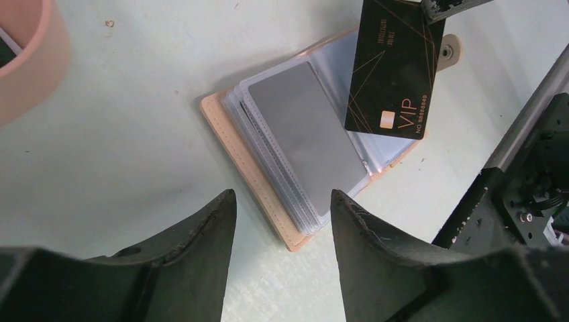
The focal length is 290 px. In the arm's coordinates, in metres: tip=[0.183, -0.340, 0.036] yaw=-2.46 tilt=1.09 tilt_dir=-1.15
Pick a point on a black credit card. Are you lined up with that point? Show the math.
Black credit card: at (398, 49)
Spot straight below the gripper: (265, 197)
Offset right in the image ≈ 0.075 m
Offset up in the image ≈ 0.094 m
Image right, in the arm's axes = (cos(yaw), sin(yaw)) = (cos(-2.46), sin(-2.46)) = (-0.777, -0.630)
Image up, in the arm's axes = (-sin(yaw), cos(yaw)) = (0.630, -0.777)
Move = offset right · image right + offset up · image up = 0.075 · (-0.777, -0.630) + 0.094 · (0.630, -0.777) = (0.001, -0.120) m
Target = tip + move = (0.183, -0.340) + (0.001, -0.120) = (0.184, -0.460) m
Length of the move = √(0.001² + (-0.120)²) = 0.120 m
Lined up (within 0.02 m)? 0.120 ≥ 0.02, so no
